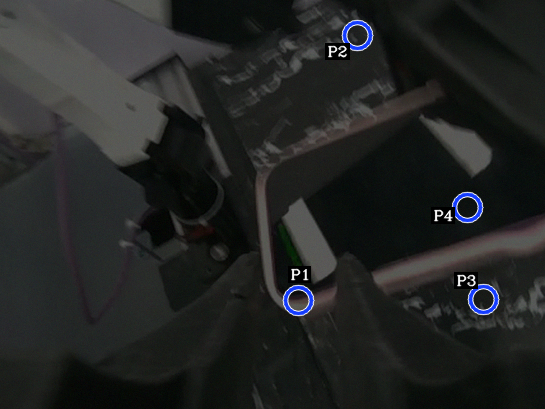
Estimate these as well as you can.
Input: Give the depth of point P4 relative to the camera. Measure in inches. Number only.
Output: 6.8
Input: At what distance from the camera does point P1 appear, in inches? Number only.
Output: 7.2
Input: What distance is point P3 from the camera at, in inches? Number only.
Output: 17.4
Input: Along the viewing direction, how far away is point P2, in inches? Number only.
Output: 26.7
